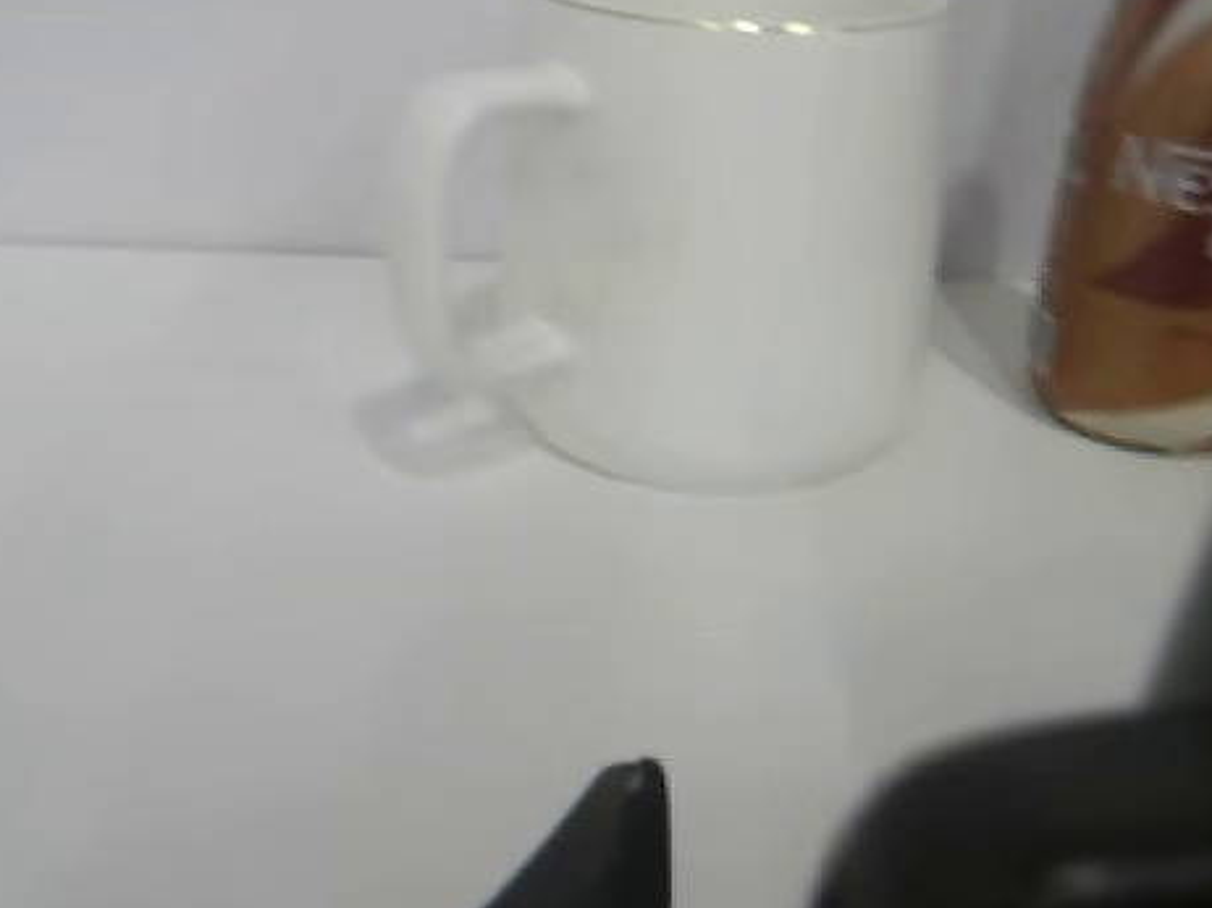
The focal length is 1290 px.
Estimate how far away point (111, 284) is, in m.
0.317
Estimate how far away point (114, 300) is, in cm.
30.7
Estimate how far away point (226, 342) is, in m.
0.293
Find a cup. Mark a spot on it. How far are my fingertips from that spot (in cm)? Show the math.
Where the fingertips would meet: pixel (808, 894), depth ≈ 12.0 cm
Cup: pixel (722, 116), depth ≈ 21.5 cm
Ahead = object depth - fingertip depth = 21.5 - 12.0 = 9.5 cm
Right of the fingertips ≈ -1.2 cm
Down from the fingertips ≈ -10.1 cm
Distance = √(ahead² + right² + down²) = √(9.5² + (-1.2)² + (-10.1)²) = 13.9 cm
